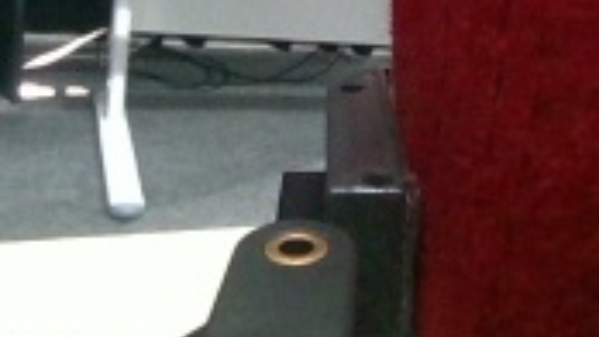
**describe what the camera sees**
A dark bracket-like part with a brass-coloured ring sits beside a black block and a red fuzzy surface, with a grey floor, a metal leg and some cables behind.

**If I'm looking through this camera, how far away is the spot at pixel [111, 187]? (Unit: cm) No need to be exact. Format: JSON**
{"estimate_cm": 149}

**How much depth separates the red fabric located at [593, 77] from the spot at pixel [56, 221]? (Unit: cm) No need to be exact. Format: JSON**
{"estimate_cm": 138}

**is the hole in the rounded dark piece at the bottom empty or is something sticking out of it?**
Nothing is sticking out of it.

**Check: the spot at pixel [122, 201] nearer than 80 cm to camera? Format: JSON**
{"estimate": false}

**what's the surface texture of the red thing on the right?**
fuzzy, fabric-like

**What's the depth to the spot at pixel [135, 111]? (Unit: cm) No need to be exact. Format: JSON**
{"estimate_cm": 183}

